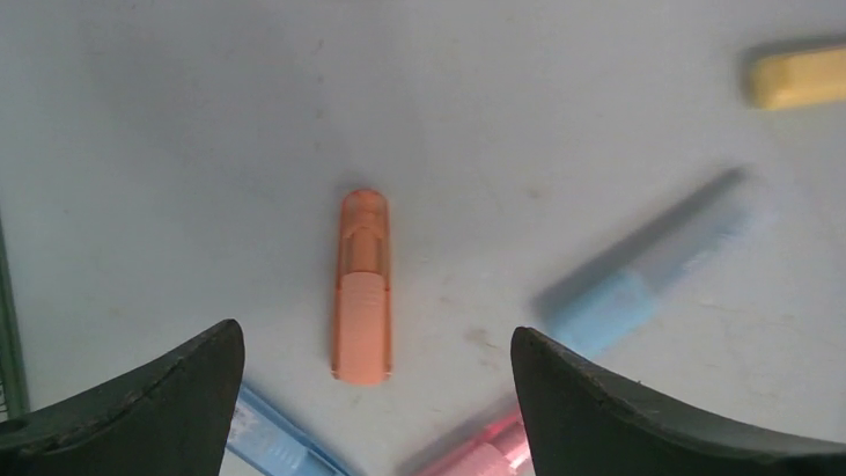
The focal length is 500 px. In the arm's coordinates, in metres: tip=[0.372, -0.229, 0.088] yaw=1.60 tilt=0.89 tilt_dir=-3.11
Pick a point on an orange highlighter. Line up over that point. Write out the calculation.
Orange highlighter: at (361, 319)
Going straight down, the gripper lands at: (377, 321)
Error right in the picture ≈ -0.007 m
Error up in the picture ≈ 0.001 m
Picture right, in the arm's axes = (cos(yaw), sin(yaw)) = (cos(1.60), sin(1.60)) = (-0.029, 1.000)
Picture up, in the arm's axes = (-sin(yaw), cos(yaw)) = (-1.000, -0.029)
Move = error right × picture right + error up × picture up = -0.007 × (-0.029, 1.000) + 0.001 × (-1.000, -0.029) = (-0.001, -0.007) m
Target = tip + move = (0.372, -0.229) + (-0.001, -0.007) = (0.371, -0.236) m
Length of the move = √((-0.001)² + (-0.007)²) = 0.007 m
Lined up already (within 0.02 m)? 0.007 < 0.02, so yes
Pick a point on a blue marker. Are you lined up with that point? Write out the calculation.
Blue marker: at (270, 442)
Going straight down, the gripper lands at: (377, 321)
Error right in the picture ≈ -0.048 m
Error up in the picture ≈ -0.053 m
Picture right, in the arm's axes = (cos(yaw), sin(yaw)) = (cos(1.60), sin(1.60)) = (-0.029, 1.000)
Picture up, in the arm's axes = (-sin(yaw), cos(yaw)) = (-1.000, -0.029)
Move = error right × picture right + error up × picture up = -0.048 × (-0.029, 1.000) + (-0.053) × (-1.000, -0.029) = (0.054, -0.046) m
Target = tip + move = (0.372, -0.229) + (0.054, -0.046) = (0.426, -0.275) m
Length of the move = √(0.054² + (-0.046)²) = 0.071 m
Lined up (within 0.02 m)? 0.071 ≥ 0.02, so no
